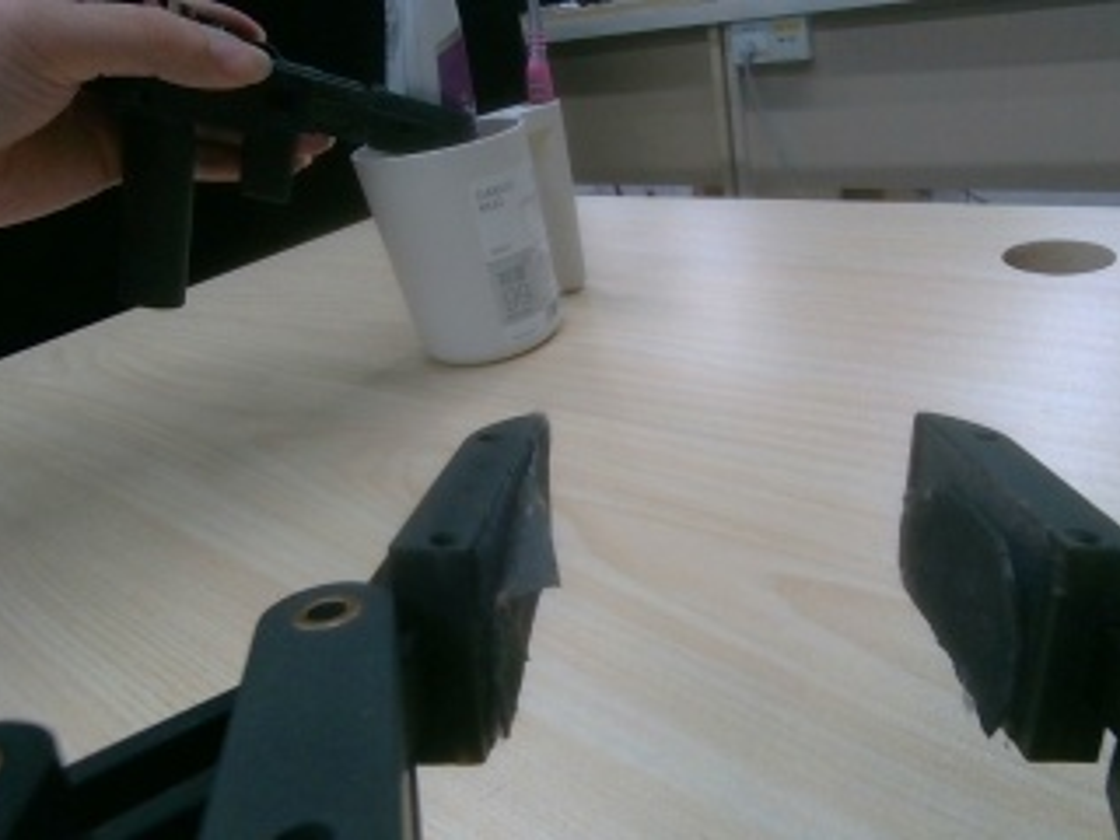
Quick check: the cup seen at (453,197) wider than 3.7 centimeters? True or false?
Answer:
true
Can you tell how far the cup seen at (453,197) is from the camera? (Unit: centimeters) Just the number.
Answer:
31.1
